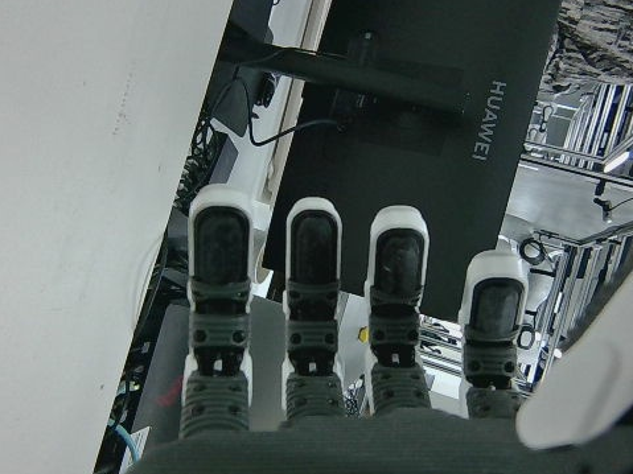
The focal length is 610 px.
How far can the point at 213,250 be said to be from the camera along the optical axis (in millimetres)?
171

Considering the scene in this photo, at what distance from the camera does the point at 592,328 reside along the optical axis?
0.075 m

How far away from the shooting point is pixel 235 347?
0.175m

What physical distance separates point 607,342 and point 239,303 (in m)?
0.119

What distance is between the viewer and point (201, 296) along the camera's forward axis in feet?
0.572

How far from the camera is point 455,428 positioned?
0.088 metres

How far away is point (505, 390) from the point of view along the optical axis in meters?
0.182

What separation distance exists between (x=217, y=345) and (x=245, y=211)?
3.9 centimetres

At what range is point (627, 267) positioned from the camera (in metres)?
0.081

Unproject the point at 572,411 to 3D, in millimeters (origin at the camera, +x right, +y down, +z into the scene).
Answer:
(31, 21, 72)

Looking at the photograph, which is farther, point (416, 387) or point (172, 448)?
point (416, 387)

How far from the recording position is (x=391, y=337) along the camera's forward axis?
0.622 ft

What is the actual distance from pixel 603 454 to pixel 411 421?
0.030 m

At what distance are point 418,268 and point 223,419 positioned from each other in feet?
0.241

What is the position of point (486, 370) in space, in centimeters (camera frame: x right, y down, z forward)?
(5.2, 4.0, 18.4)

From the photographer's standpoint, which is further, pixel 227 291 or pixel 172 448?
pixel 227 291

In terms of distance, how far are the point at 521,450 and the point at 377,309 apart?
0.374ft

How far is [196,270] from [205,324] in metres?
0.016

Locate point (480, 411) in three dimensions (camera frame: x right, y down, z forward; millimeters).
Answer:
(49, 52, 180)

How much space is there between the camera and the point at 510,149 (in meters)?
0.621
